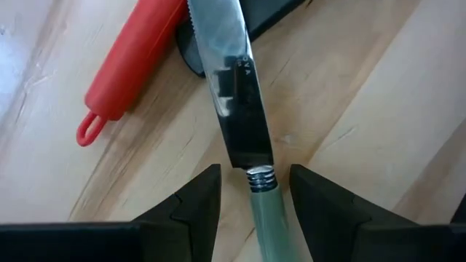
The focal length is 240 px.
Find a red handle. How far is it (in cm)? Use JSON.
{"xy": [135, 62], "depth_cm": 9.7}
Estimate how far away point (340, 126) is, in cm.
10.4
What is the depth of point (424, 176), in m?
0.103
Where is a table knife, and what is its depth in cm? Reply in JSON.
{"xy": [240, 109], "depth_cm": 8.9}
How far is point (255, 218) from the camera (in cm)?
10.2
